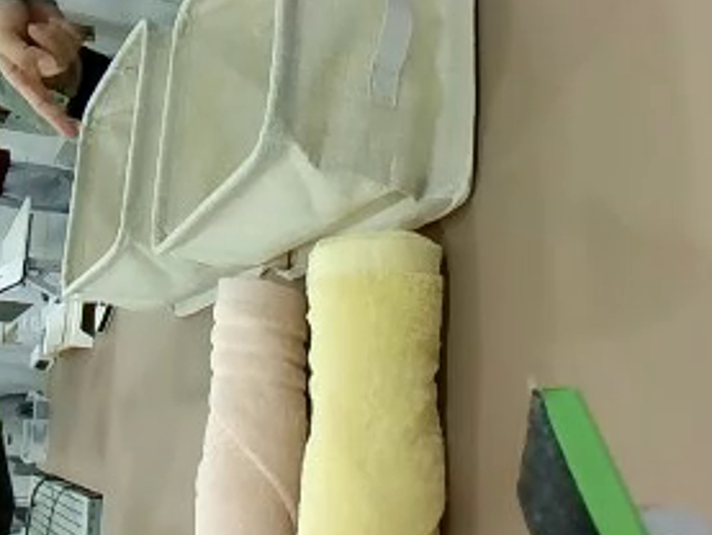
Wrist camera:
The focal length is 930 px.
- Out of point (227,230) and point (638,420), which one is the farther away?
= point (227,230)
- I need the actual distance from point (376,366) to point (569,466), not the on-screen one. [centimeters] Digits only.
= 39.5
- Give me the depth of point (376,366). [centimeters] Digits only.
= 51.4
